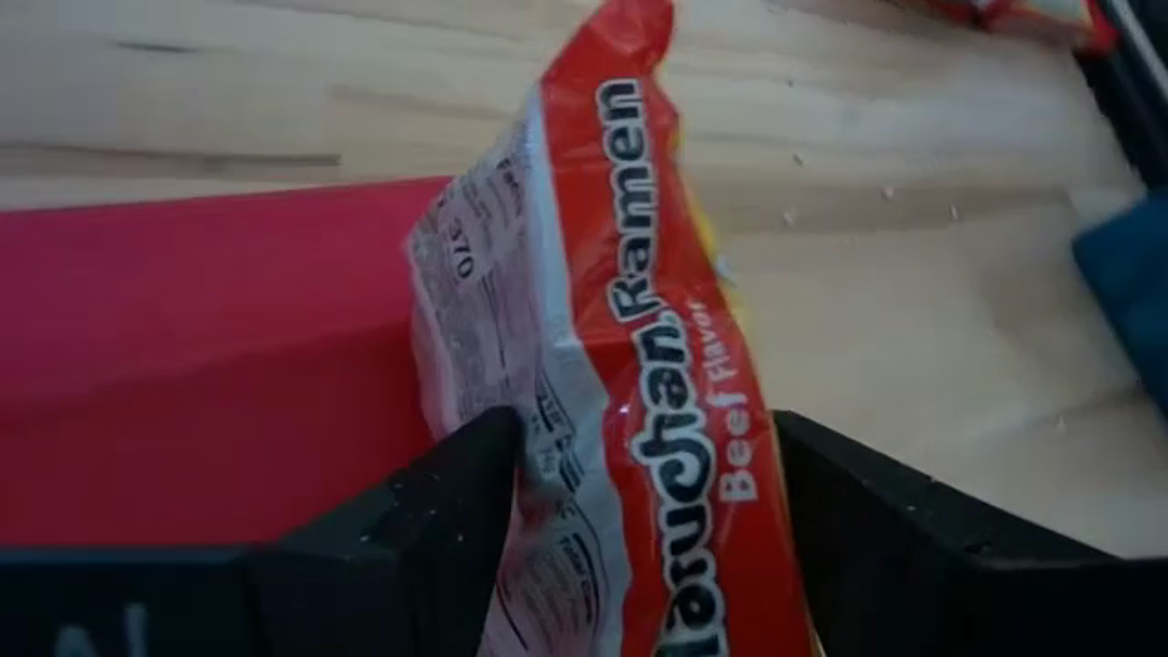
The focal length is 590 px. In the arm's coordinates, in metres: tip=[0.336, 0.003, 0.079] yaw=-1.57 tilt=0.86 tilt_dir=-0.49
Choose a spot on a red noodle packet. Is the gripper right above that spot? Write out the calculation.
Red noodle packet: at (621, 402)
Where the gripper would land: (642, 436)
Gap right in the picture ≈ -0.018 m
Gap up in the picture ≈ -0.001 m
Picture right, in the arm's axes = (cos(yaw), sin(yaw)) = (cos(-1.57), sin(-1.57)) = (0.001, -1.000)
Picture up, in the arm's axes = (-sin(yaw), cos(yaw)) = (1.000, 0.001)
Move = gap right × picture right + gap up × picture up = -0.018 × (0.001, -1.000) + (-0.001) × (1.000, 0.001) = (-0.001, 0.018) m
New position = tip + move = (0.336, 0.003) + (-0.001, 0.018) = (0.335, 0.021) m
Length of the move = √((-0.001)² + 0.018²) = 0.018 m
Lined up (within 0.02 m)? 0.018 < 0.02, so yes
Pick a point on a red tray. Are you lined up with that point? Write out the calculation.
Red tray: at (203, 367)
Where the gripper would land: (642, 436)
Gap right in the picture ≈ -0.081 m
Gap up in the picture ≈ 0.027 m
Picture right, in the arm's axes = (cos(yaw), sin(yaw)) = (cos(-1.57), sin(-1.57)) = (0.001, -1.000)
Picture up, in the arm's axes = (-sin(yaw), cos(yaw)) = (1.000, 0.001)
Move = gap right × picture right + gap up × picture up = -0.081 × (0.001, -1.000) + 0.027 × (1.000, 0.001) = (0.027, 0.081) m
New position = tip + move = (0.336, 0.003) + (0.027, 0.081) = (0.363, 0.084) m
Length of the move = √(0.027² + 0.081²) = 0.085 m
Lined up (within 0.02 m)? 0.085 ≥ 0.02, so no
